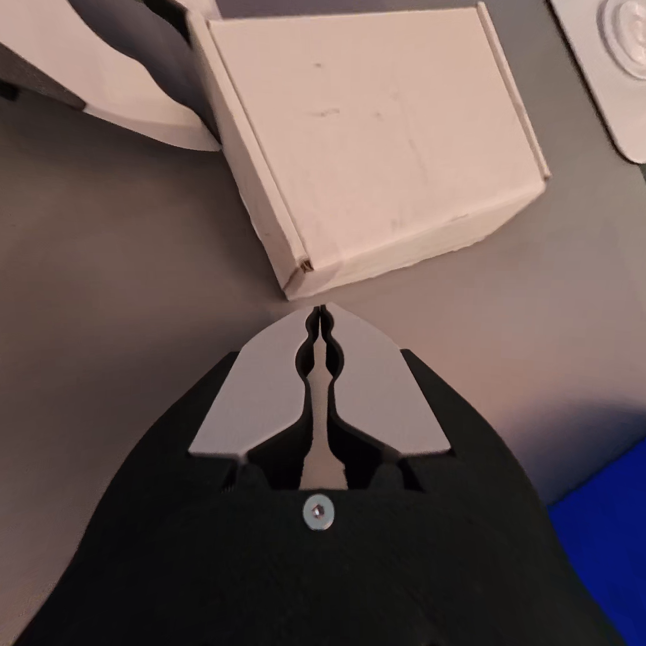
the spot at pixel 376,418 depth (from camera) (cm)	7.2
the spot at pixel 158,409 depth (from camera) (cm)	13.8
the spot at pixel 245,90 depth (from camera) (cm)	10.9
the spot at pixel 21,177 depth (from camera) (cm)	13.2
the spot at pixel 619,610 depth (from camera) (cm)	12.4
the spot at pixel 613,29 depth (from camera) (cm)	25.7
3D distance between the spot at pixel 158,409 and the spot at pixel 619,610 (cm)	23.6
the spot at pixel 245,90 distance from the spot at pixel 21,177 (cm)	12.0
